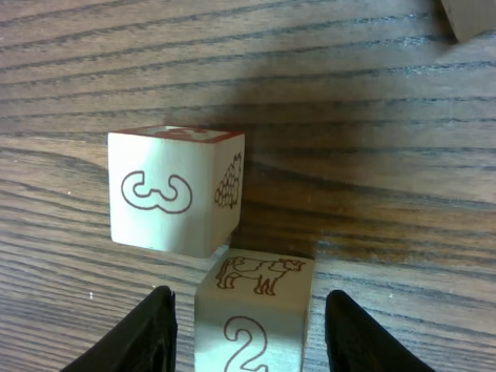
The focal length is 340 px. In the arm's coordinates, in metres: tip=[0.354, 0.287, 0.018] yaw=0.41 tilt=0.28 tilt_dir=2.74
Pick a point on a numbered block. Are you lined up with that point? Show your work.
Numbered block: at (253, 292)
Where the gripper would land: (257, 306)
Offset right in the picture ≈ -0.001 m
Offset up in the picture ≈ 0.005 m
Picture right, in the arm's axes = (cos(yaw), sin(yaw)) = (cos(0.41), sin(0.41)) = (0.917, 0.399)
Picture up, in the arm's axes = (-sin(yaw), cos(yaw)) = (-0.399, 0.917)
Move = offset right * picture right + offset up * picture up = -0.001 * (0.917, 0.399) + 0.005 * (-0.399, 0.917) = (-0.003, 0.004) m
Goal = tip + move = (0.354, 0.287) + (-0.003, 0.004) = (0.351, 0.291) m
Distance to move = sqrt((-0.003)^2 + 0.004^2) = 0.005 m
Lined up (within 0.02 m)? 0.005 < 0.02, so yes
